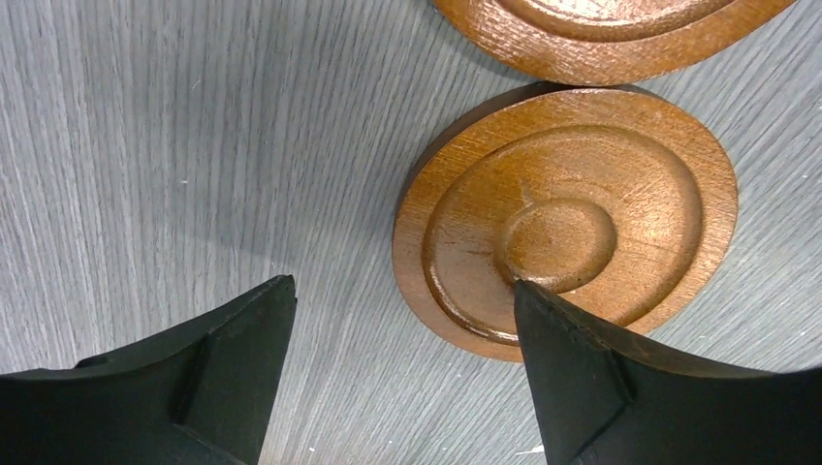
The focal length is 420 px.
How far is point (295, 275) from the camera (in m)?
0.162
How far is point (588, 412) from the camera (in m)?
0.088
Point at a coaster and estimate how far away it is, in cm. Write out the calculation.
Position in the image: (567, 217)
Edge pixels: (393, 253), (734, 175)
Size in the image = √((734 − 393)² + (253 − 175)²) = 350 px
Actual size ≈ 10.5 cm
Depth = focal length × actual size ÷ size in the image = 420 × 10.5 ÷ 350 = 12.6 cm
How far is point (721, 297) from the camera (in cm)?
16.1
